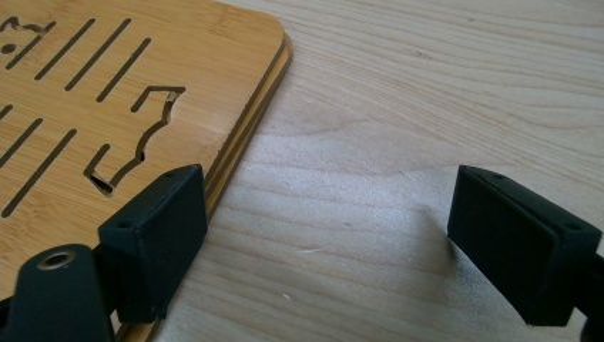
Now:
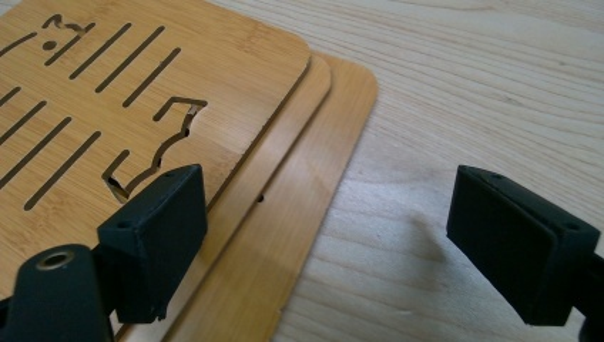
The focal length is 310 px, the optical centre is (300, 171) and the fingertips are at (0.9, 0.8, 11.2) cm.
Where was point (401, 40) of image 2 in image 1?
[320, 6]
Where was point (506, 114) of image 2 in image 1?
[416, 67]
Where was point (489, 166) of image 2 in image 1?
[396, 114]
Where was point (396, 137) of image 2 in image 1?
[310, 93]
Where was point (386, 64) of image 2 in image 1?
[305, 28]
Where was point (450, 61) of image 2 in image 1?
[366, 22]
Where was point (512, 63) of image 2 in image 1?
[424, 21]
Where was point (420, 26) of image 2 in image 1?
out of view
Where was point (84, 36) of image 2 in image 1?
[46, 35]
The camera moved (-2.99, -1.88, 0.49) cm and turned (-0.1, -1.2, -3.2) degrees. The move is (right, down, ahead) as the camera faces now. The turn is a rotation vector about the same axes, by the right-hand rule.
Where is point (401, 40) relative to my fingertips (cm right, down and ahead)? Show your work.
In image 1: (320, 6)
Lens distortion: small
With the camera's turn undone = (320, 6) rotated by (0.1, 1.2, 3.2) degrees = (336, 7)
Shift in x = 336 - 401 = -65 px
Pixels from centre = 336 - 300 = 36 px
Depth = (focal length * move right - pixels from centre * move ahead) / shift = (310 * (-2.99) - 36 * 0.49) / (-65) = (-926.9 - 17.64) / (-65) = -944.54 / (-65) = 14.5 cm
Right of the camera = (x - centre x) * depth / focal length = (401 - 300) * 14.5 / 310 = 4.7 cm
Down from the camera = (y - centre y) * depth / focal length = (40 - 171) * 14.5 / 310 = -6.1 cm
From the fingertips = (right, down, depth) - fingertips = (4.7, -6.1, 14.5) - (0.9, 0.8, 11.2) = (3.8, -6.9, 3.3) cm
If I closed now, would that point be between the fingertips? no
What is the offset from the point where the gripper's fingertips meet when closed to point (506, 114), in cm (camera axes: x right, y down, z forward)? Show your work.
In image 1: (416, 67)
Lens distortion: small
With the camera's turn undone = (416, 67) rotated by (0.1, 1.2, 3.2) degrees = (429, 72)
Shift in x = 429 - 506 = -77 px
Pixels from centre = 429 - 300 = 129 px
Depth = (focal length * move right - pixels from centre * move ahead) / shift = (310 * (-2.99) - 129 * 0.49) / (-77) = (-926.9 - 63.21) / (-77) = -990.11 / (-77) = 12.9 cm
Right of the camera = (x - centre x) * depth / focal length = (506 - 300) * 12.9 / 310 = 8.6 cm
Down from the camera = (y - centre y) * depth / focal length = (114 - 171) * 12.9 / 310 = -2.4 cm
From the fingertips = (right, down, depth) - fingertips = (8.6, -2.4, 12.9) - (0.9, 0.8, 11.2) = (7.7, -3.2, 1.7) cm
If I closed now, would that point be between the fingertips? no
